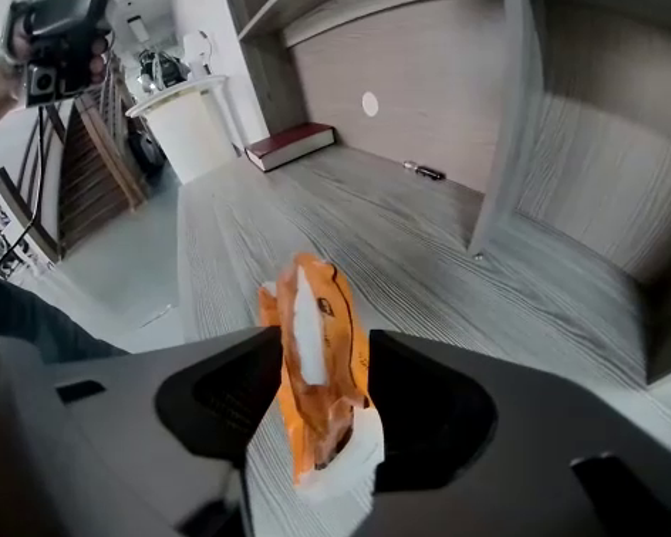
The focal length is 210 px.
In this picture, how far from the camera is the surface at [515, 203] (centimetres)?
24.4 cm or so.
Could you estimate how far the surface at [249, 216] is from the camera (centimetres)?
Roughly 36.4 cm from the viewpoint.
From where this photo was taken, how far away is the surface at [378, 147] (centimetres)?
Approximately 41.9 cm.
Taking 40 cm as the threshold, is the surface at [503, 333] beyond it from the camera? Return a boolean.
False
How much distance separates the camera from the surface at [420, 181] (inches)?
Estimated at 13.6 in.
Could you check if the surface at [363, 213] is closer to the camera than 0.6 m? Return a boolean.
True
